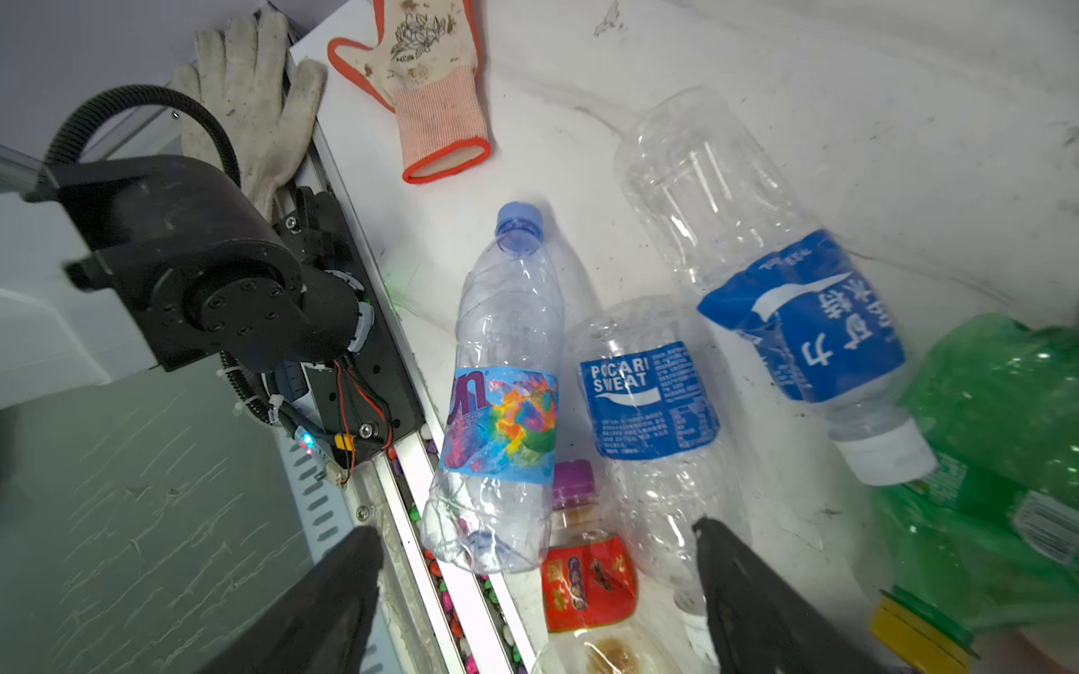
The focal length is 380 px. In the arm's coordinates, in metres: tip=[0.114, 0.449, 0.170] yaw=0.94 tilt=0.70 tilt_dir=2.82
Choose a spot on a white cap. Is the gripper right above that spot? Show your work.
White cap: at (893, 457)
Spot straight below the gripper: (584, 464)
Offset right in the image ≈ 0.135 m
Offset up in the image ≈ 0.009 m
Image right, in the arm's axes = (cos(yaw), sin(yaw)) = (cos(0.94), sin(0.94)) = (0.590, 0.808)
Image up, in the arm's axes = (-sin(yaw), cos(yaw)) = (-0.808, 0.590)
Move = offset right × image right + offset up × image up = 0.135 × (0.590, 0.808) + 0.009 × (-0.808, 0.590) = (0.072, 0.114) m
Target = tip + move = (0.114, 0.449) + (0.072, 0.114) = (0.186, 0.563) m
Length of the move = √(0.072² + 0.114²) = 0.135 m
Lined up (within 0.02 m)? 0.135 ≥ 0.02, so no
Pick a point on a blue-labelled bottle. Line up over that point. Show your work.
Blue-labelled bottle: at (777, 284)
Spot straight below the gripper: (584, 464)
Offset right in the image ≈ 0.094 m
Offset up in the image ≈ 0.081 m
Image right, in the arm's axes = (cos(yaw), sin(yaw)) = (cos(0.94), sin(0.94)) = (0.590, 0.808)
Image up, in the arm's axes = (-sin(yaw), cos(yaw)) = (-0.808, 0.590)
Move = offset right × image right + offset up × image up = 0.094 × (0.590, 0.808) + 0.081 × (-0.808, 0.590) = (-0.010, 0.124) m
Target = tip + move = (0.114, 0.449) + (-0.010, 0.124) = (0.104, 0.573) m
Length of the move = √((-0.010)² + 0.124²) = 0.124 m
Lined up already (within 0.02 m)? 0.124 ≥ 0.02, so no
